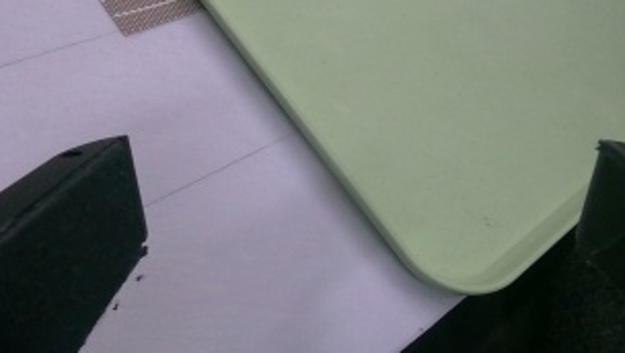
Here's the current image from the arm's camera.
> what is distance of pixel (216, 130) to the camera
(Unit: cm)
21.0 cm
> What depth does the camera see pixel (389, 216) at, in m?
0.200 m
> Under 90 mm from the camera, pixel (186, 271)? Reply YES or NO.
NO
